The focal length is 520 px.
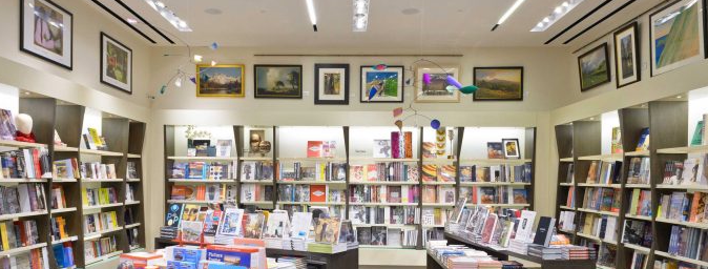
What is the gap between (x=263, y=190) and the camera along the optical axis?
8195 mm

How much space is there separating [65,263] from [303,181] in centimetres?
349

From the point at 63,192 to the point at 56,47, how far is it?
5.40ft

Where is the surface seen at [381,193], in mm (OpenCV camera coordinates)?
(432, 930, 8148)

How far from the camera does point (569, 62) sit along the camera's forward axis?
328 inches

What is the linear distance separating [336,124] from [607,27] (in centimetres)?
398

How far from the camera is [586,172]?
24.0ft

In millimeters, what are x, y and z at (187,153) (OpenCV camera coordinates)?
(-2691, 314, 8301)

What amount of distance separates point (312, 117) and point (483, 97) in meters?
2.74

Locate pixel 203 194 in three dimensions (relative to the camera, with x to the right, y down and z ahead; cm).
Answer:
(-240, 96, 817)

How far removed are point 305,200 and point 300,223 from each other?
10.2ft

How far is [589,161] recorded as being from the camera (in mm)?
7294

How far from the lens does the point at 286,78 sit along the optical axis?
8.33 metres

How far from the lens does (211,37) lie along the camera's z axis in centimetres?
769

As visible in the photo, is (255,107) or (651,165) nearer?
(651,165)

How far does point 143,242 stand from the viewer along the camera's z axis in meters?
7.69

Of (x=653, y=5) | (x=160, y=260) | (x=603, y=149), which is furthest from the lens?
(x=603, y=149)

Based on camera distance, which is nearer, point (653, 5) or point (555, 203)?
point (653, 5)

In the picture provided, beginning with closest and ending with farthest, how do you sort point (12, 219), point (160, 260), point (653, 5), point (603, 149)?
1. point (160, 260)
2. point (12, 219)
3. point (653, 5)
4. point (603, 149)

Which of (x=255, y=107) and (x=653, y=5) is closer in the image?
(x=653, y=5)

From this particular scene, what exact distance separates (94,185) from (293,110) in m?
3.09

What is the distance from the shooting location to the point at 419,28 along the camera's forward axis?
7266 millimetres

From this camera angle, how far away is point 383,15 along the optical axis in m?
6.62
